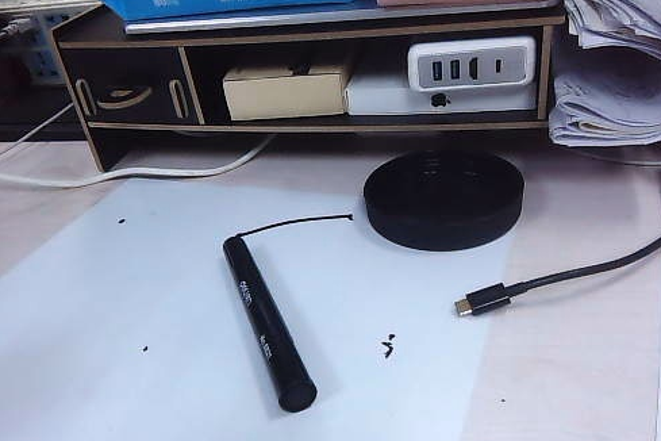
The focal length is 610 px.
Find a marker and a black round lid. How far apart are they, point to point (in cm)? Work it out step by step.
Marker: at (295, 388), depth ~ 27.6 cm
Black round lid: at (430, 199), depth ~ 39.0 cm
Difference in the image plane ~ 12.4 cm
Depth difference = 39.0 - 27.6 = 11.4 cm
Distance = sqrt(difference in the image plane**2 + depth difference**2) = sqrt(12.4**2 + 11.4**2) = 16.8 cm
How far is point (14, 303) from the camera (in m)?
0.384
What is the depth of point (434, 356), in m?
0.297
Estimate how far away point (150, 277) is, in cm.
38.6
